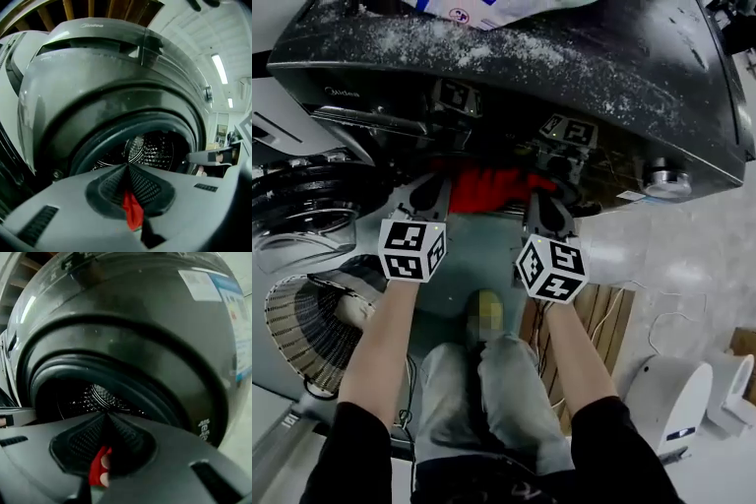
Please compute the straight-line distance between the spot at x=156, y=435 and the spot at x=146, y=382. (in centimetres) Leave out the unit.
6.0
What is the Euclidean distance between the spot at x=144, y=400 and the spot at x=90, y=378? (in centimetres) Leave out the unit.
7.3
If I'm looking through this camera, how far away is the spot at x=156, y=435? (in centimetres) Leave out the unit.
6.3
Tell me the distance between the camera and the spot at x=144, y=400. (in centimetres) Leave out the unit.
11.3
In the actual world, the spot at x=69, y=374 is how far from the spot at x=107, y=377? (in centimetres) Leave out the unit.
5.6
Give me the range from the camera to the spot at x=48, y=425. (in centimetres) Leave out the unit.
5.5
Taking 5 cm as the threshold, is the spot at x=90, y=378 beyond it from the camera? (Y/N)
Y
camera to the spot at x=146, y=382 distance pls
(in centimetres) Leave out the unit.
11.0
